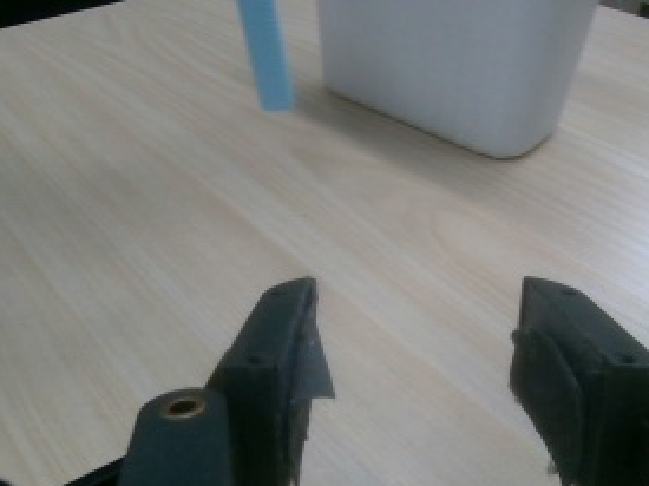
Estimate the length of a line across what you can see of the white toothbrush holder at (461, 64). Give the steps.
Real size ~ 13.7 cm
Edge pixels: (324, 79), (569, 79)
Apparent size = 569 - 324 = 245 px
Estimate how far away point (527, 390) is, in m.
0.09
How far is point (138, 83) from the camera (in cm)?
31.2
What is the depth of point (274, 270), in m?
0.21
